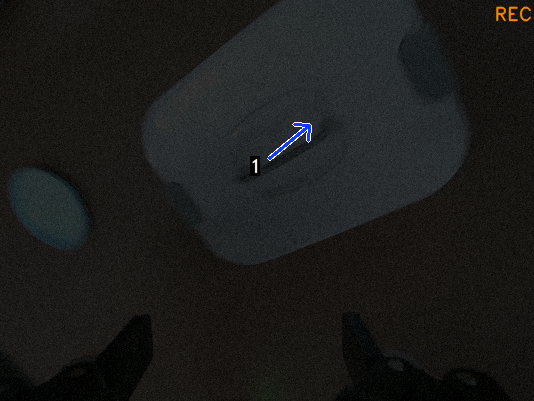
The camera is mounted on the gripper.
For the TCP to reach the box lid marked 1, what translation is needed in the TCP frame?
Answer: Right: 2.1in, then up: 4.6in, then forward: 7.2in.
